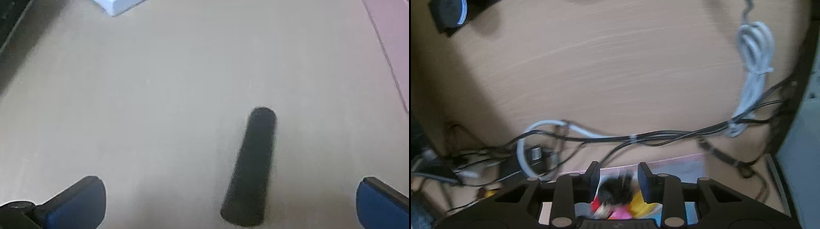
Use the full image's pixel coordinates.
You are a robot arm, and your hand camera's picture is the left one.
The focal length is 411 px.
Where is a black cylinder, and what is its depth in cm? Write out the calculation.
Location: (251, 168)
Edges: (234, 164), (271, 169)
Size in the image = √((271 − 234)² + (169 − 164)²) = 37 px
Real size ≈ 2.1 cm
Distance = focal length × real size ÷ size in the image = 411 × 2.1 ÷ 37 = 23.3 cm
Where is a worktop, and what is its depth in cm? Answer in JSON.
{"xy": [141, 60], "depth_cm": 28.6}
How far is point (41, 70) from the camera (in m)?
0.264
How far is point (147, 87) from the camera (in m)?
0.269
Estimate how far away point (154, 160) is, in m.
0.232
